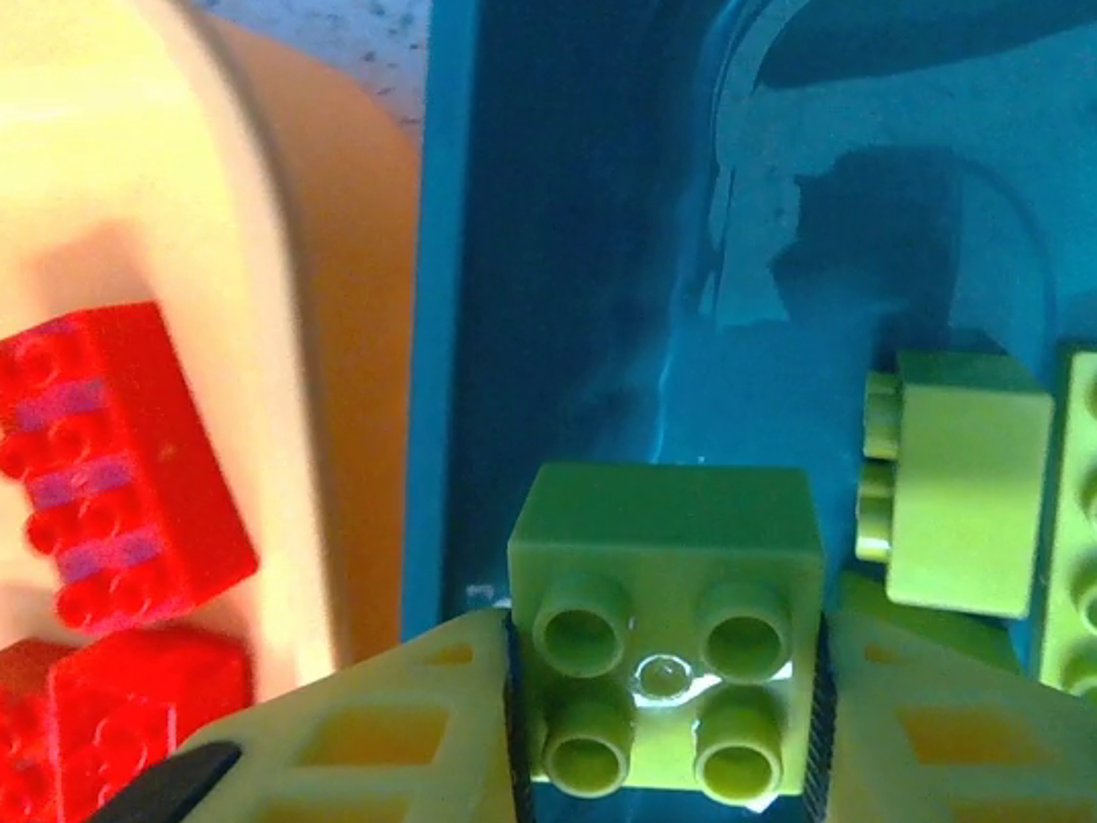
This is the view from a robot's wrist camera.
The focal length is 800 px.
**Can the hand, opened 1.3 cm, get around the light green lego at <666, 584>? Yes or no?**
No

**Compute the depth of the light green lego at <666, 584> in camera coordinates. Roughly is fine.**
It's roughly 8 cm from the lens.

